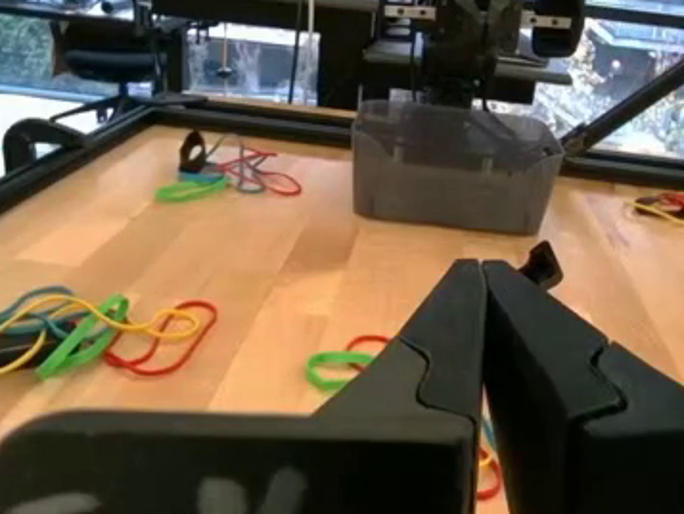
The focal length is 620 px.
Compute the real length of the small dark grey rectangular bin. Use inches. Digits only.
7.1
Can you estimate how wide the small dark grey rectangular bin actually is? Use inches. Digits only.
4.2
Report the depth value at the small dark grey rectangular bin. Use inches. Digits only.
21.7
